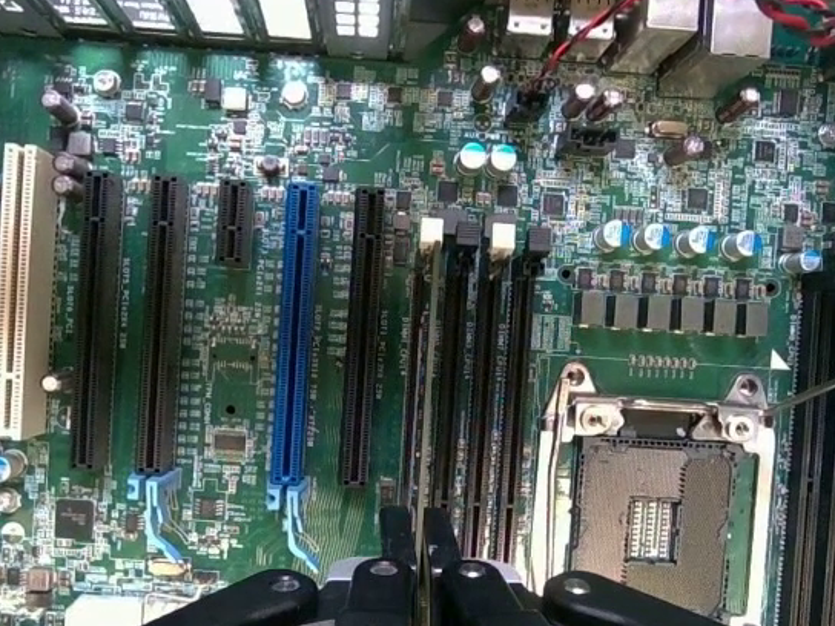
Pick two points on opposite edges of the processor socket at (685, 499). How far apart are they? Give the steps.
Physical span: about 7.7 cm
Opposite edges: (533, 490), (770, 505)
Span in the image = sqrt((770 - 533)^2 + (505 - 490)^2) = 237 px
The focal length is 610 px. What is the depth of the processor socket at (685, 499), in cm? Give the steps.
Depth = focal length * physical span / span in the image = 610 * 7.7 / 237 = 19.8 cm
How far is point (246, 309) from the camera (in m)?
0.19
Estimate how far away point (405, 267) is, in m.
0.19
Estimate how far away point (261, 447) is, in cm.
19.1
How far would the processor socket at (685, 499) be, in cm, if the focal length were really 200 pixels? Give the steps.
Depth = focal length * physical span / span in the image = 200 * 7.7 / 237 = 6.5 cm
